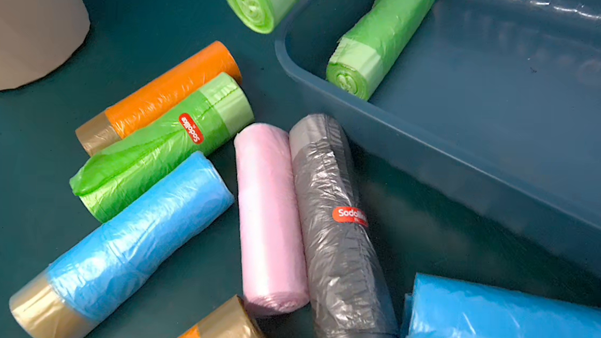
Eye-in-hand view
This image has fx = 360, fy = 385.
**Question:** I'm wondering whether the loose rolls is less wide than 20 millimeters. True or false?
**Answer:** false

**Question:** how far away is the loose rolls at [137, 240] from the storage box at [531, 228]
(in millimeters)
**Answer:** 250

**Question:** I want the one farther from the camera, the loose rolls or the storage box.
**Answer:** loose rolls

